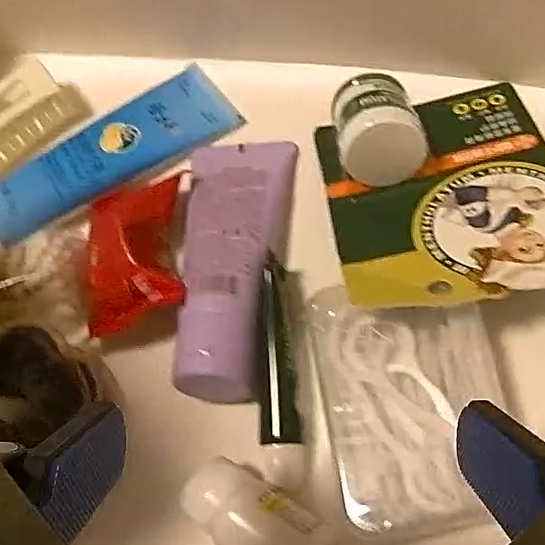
If the robot grabbed the thin dark tube at 276,348 when it meant to grab the jar, did it err to the right or left?
1: left 2: right

1

For the longest reach from an image edge to the jar, should the arm enter from the right or left edge?
1: left 2: right

1

